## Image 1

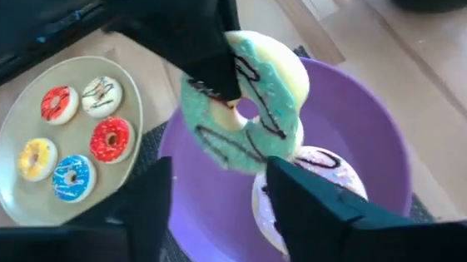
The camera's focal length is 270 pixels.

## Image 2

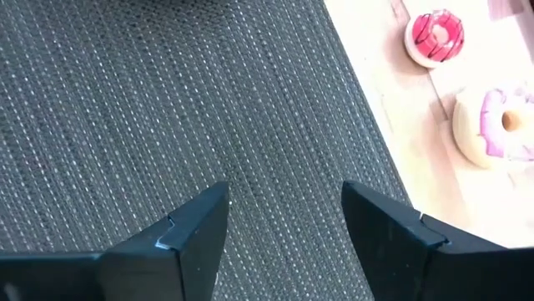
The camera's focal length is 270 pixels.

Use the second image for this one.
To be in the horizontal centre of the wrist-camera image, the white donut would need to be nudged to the left.
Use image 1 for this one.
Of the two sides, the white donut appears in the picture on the right.
